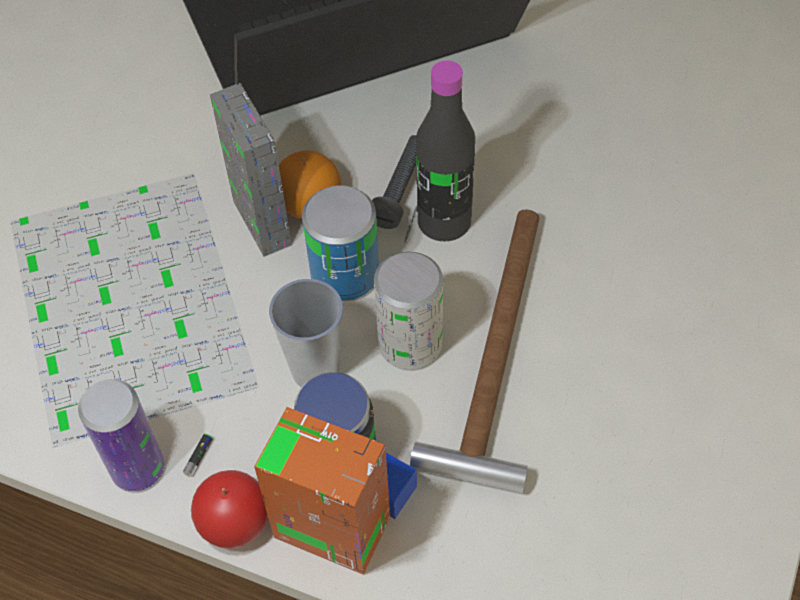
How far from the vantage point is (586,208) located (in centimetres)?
132.9

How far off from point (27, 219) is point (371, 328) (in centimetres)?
41.4

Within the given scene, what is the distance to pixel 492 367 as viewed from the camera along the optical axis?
3.905 ft

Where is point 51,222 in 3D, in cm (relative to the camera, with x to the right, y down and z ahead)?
(-38.9, -8.6, 133.4)

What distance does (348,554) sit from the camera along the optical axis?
3.517 ft

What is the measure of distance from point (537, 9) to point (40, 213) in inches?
25.81

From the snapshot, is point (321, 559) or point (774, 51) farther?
point (774, 51)

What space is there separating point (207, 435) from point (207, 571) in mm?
947

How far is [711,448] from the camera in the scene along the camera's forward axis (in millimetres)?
1164

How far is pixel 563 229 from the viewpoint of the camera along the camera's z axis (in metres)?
1.314

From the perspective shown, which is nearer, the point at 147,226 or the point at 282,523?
the point at 282,523

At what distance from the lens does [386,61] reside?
55.21 inches

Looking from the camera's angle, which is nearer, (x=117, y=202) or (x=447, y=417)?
(x=447, y=417)

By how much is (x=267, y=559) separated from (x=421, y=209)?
15.99 inches

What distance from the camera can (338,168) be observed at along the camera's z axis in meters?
1.368

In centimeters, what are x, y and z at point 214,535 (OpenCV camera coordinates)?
(-16.7, 21.2, 107.6)

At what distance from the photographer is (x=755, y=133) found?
4.540 ft

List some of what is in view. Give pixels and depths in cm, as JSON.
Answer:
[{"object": "can", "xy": [342, 240], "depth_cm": 117.7}]
